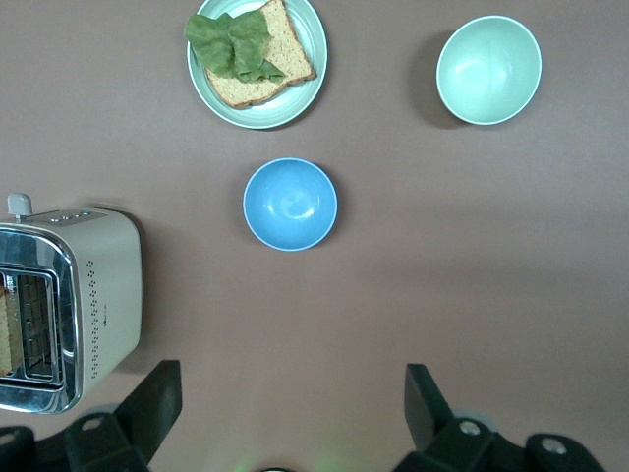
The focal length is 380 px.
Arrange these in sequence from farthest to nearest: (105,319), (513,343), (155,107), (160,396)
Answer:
1. (513,343)
2. (155,107)
3. (105,319)
4. (160,396)

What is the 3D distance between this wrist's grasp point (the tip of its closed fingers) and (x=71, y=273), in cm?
40.7

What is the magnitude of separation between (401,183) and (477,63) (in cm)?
19.6

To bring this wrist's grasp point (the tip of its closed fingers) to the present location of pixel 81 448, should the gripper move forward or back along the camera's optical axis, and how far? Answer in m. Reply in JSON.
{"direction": "back", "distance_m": 0.070}

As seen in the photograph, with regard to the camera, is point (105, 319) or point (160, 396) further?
point (105, 319)

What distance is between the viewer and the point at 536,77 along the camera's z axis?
1.633 ft

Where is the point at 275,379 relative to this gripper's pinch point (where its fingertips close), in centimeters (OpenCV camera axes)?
(-6.3, 18.0, 49.9)

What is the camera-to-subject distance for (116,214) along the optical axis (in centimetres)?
58.1

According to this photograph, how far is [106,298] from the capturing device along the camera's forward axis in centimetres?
52.6

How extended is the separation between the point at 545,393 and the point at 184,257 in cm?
65.0

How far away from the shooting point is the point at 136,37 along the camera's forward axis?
0.561 meters

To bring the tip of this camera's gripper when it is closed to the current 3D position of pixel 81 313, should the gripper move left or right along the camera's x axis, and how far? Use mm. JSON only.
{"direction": "left", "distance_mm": 287}

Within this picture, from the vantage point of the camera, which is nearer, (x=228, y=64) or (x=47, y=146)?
(x=228, y=64)

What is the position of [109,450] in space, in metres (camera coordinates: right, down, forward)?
(-0.049, 0.050, 0.089)

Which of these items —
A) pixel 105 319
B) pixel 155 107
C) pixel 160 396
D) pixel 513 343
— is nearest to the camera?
pixel 160 396

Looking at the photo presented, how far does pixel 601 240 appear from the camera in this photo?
58.4 cm

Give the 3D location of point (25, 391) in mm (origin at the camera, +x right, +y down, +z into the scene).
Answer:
(-386, 200, 499)

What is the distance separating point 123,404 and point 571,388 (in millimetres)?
738

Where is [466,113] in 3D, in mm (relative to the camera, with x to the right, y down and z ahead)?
(210, -179, 535)

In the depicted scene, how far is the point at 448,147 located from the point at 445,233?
0.434ft

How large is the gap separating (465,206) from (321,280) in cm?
25.4

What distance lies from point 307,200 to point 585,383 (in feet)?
1.818

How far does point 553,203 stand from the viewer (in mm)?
577

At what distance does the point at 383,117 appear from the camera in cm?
56.8

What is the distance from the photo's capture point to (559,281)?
60.0 cm

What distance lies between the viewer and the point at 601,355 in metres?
0.620

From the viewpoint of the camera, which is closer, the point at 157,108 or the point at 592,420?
the point at 157,108
